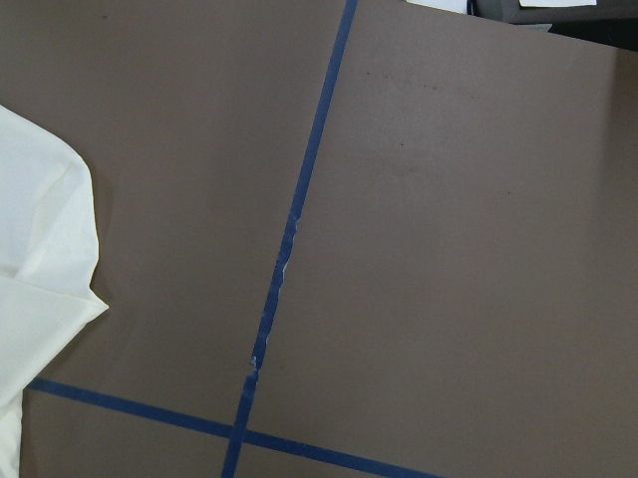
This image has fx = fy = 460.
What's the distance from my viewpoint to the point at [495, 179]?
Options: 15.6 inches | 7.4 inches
15.6 inches
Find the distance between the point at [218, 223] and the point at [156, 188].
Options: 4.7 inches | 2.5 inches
2.5 inches
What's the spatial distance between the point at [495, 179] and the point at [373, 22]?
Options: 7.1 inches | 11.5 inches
7.1 inches
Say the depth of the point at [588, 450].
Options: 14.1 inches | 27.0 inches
14.1 inches
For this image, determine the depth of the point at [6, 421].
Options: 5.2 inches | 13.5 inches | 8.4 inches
13.5 inches
